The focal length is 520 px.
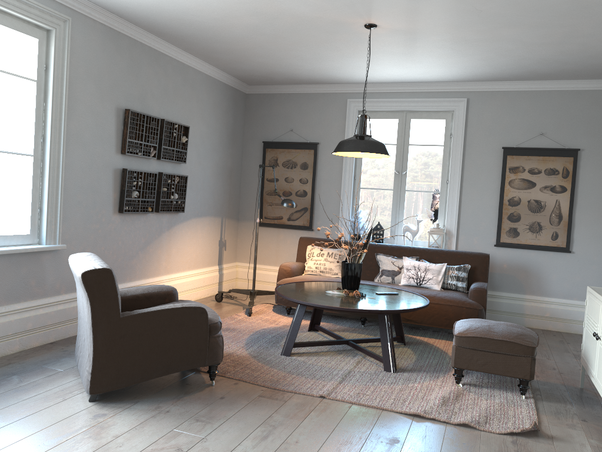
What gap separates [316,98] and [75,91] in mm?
3253

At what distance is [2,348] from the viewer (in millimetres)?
3721

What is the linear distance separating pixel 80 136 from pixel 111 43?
35.9 inches

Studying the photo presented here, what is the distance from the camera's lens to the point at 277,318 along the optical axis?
5381 mm

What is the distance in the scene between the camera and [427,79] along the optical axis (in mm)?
6023

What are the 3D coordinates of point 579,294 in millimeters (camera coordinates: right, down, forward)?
(3054, 787, 5707)

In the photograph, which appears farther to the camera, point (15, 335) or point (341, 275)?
point (341, 275)

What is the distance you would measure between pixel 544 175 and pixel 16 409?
5.39 metres

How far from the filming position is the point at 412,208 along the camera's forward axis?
636 cm

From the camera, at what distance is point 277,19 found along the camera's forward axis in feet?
14.2

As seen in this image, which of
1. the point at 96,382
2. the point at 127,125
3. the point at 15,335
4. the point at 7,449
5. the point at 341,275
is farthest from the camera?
the point at 127,125

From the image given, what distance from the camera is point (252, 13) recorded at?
4.24 meters

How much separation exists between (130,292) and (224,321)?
1.48 metres

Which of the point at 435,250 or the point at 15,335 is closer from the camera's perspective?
the point at 15,335

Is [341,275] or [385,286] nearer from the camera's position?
[341,275]

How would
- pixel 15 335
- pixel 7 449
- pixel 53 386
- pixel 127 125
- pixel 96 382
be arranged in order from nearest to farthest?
pixel 7 449 < pixel 96 382 < pixel 53 386 < pixel 15 335 < pixel 127 125

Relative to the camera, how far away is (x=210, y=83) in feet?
20.3

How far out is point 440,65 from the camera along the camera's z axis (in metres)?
5.38

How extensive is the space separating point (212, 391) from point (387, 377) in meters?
1.28

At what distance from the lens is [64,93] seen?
4.09 meters

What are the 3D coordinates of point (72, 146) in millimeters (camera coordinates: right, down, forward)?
(-1865, -621, 4247)

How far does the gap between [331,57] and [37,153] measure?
2.95m

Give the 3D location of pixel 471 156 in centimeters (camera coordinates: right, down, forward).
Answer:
(198, -77, 608)
